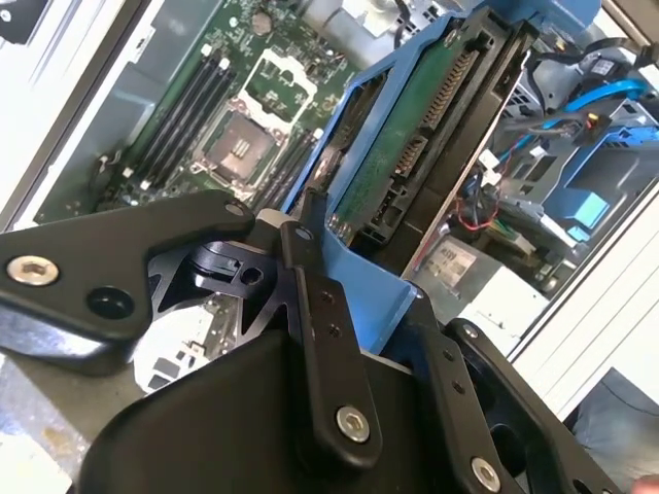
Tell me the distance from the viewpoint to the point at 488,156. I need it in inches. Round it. 17 in
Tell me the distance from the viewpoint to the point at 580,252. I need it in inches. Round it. 15 in
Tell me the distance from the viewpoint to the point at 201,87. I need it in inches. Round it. 17 in
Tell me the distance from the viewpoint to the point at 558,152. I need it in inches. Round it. 15 in
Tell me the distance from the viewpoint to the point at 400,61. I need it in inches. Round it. 7 in
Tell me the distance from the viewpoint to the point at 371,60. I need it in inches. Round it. 18 in
